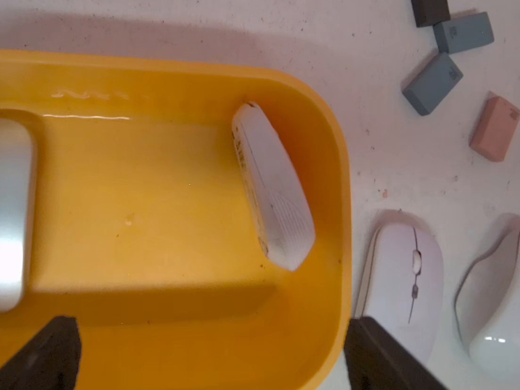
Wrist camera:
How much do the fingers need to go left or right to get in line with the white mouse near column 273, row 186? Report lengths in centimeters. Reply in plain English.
3 centimetres right to line up with the white mouse near column 273, row 186.
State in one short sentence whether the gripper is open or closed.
The gripper is open.
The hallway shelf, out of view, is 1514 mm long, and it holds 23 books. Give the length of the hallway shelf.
1514 mm
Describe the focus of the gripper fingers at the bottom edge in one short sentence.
The gripper fingers are dark and blurry.
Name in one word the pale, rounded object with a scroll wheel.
Mouse
